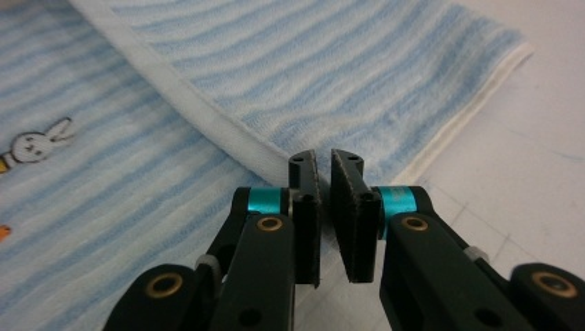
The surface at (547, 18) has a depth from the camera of 214 millimeters.
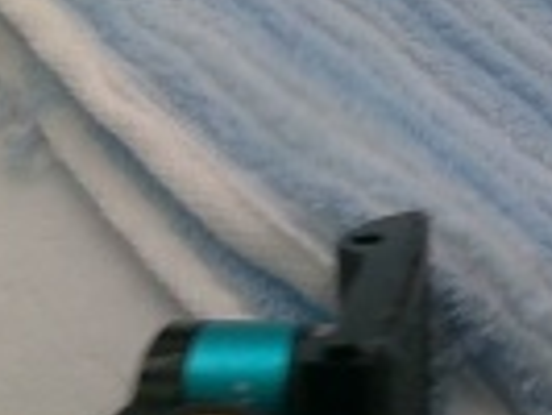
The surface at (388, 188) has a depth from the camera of 117 millimeters.
